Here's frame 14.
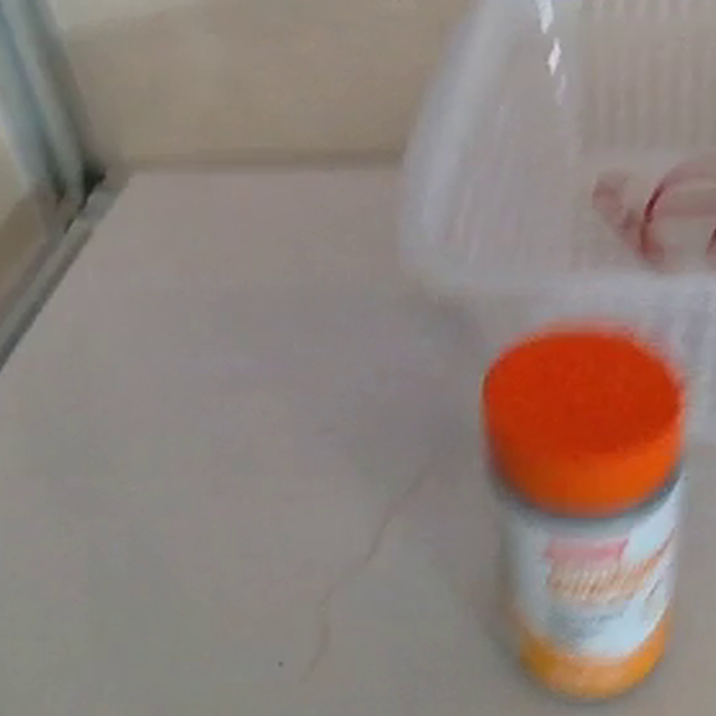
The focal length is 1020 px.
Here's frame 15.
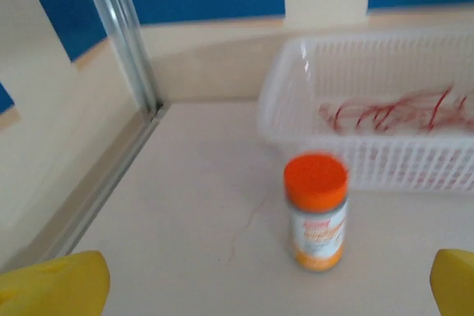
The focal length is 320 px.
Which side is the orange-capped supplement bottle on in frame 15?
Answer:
right
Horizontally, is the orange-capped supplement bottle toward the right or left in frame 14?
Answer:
right
